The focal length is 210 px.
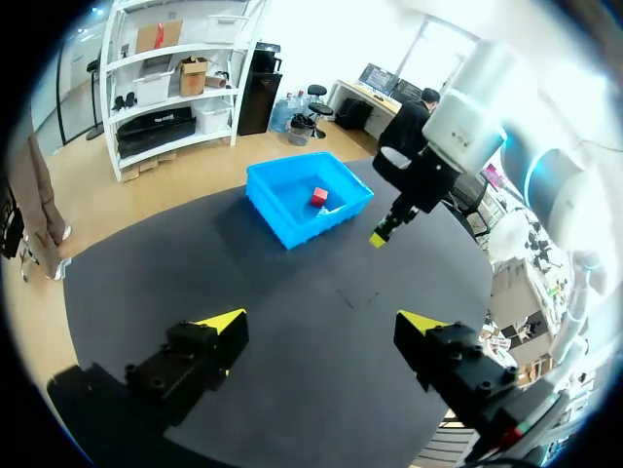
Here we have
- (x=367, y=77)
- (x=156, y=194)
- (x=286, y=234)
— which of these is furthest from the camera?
(x=367, y=77)

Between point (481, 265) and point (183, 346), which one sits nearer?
point (183, 346)

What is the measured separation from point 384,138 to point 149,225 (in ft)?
6.44

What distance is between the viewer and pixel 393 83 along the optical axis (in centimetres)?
211.5

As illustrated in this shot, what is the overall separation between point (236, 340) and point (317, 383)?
0.22 m

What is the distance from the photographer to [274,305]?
0.30 m

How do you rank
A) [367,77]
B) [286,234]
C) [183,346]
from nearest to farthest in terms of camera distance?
[183,346] → [286,234] → [367,77]

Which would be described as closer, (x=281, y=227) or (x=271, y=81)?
(x=281, y=227)

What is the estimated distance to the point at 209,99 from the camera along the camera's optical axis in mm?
1303

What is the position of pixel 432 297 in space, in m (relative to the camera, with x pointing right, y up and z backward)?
(0.265, -0.140, -0.420)

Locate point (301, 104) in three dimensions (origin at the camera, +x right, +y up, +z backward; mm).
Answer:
(-220, 1497, -1940)

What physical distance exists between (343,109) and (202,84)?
83.48 inches

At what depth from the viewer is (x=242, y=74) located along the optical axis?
1.12 metres

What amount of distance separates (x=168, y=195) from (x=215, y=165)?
1.537 feet

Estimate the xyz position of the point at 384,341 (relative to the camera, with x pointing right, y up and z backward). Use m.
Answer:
(0.114, -0.183, -0.319)

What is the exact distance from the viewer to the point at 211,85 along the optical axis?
109.1cm

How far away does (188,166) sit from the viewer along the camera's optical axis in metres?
1.31

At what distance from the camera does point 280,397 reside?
0.21 metres

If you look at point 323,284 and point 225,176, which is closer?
point 323,284

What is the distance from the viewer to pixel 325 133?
94.15 inches

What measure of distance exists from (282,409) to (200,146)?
1.94m

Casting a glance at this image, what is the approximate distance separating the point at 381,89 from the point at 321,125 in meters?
1.04

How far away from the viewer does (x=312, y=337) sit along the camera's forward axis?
285 millimetres
